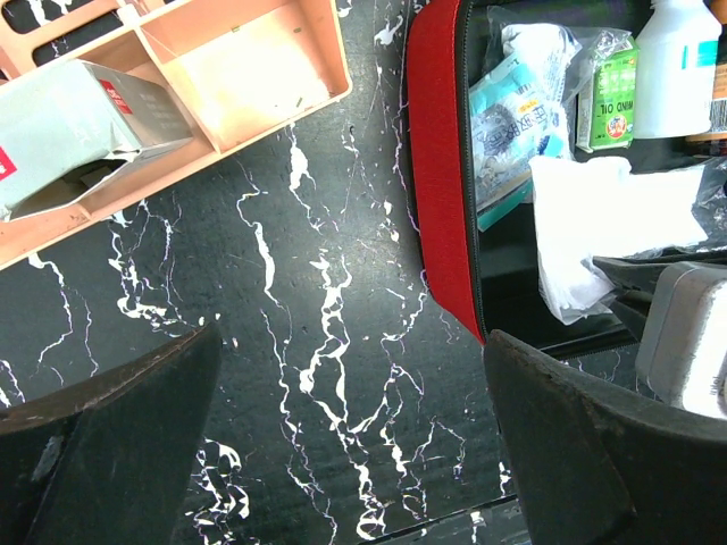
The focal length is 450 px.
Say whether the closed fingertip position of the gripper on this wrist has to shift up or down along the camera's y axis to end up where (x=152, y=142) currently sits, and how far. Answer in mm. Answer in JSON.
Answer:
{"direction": "up", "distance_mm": 68}

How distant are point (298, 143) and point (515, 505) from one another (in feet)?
1.312

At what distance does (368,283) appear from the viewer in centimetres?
33.1

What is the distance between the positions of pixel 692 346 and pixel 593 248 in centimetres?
10.0

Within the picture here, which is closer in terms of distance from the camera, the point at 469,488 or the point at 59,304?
the point at 59,304

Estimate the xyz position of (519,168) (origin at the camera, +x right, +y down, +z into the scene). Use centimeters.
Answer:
(10.1, -6.6, 27.4)

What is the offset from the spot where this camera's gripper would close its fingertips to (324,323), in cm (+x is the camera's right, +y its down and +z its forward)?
(-2.1, 1.7, 18.6)

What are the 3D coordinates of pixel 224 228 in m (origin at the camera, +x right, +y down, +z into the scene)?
(-0.088, -0.031, 0.299)

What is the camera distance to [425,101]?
0.257 m

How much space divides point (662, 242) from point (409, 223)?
199 millimetres

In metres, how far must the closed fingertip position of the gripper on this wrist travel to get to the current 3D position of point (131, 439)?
0.075

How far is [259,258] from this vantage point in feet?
1.017

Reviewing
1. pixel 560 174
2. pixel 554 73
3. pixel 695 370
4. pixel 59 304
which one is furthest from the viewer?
pixel 59 304

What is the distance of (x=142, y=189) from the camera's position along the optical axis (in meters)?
0.244

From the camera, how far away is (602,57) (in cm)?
27.0

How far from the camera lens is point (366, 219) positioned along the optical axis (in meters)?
0.316

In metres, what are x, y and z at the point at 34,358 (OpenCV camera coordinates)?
(-0.220, 0.057, 0.302)

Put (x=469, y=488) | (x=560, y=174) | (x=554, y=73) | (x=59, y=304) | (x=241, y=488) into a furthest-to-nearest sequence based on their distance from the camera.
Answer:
(x=469, y=488)
(x=241, y=488)
(x=59, y=304)
(x=554, y=73)
(x=560, y=174)

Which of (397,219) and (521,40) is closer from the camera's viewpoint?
(521,40)

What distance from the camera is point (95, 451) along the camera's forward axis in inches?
3.07

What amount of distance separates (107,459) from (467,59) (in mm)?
295

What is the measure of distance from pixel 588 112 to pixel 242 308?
0.273 metres

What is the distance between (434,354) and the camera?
362 millimetres

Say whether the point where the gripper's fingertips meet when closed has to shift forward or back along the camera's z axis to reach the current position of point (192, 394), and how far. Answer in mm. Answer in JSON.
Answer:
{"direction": "back", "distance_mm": 26}

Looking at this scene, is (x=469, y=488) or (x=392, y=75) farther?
(x=469, y=488)

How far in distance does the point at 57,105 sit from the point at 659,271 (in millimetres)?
253

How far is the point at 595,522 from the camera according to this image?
3.06 inches
